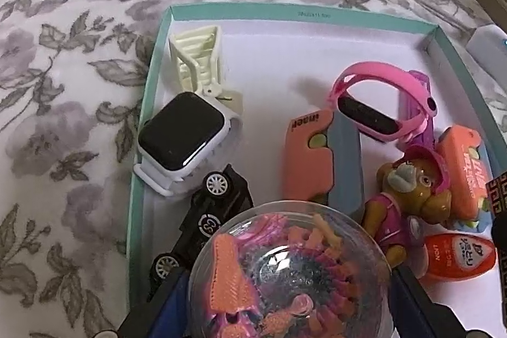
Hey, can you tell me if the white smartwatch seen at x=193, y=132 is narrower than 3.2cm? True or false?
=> false
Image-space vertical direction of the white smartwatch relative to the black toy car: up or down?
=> up
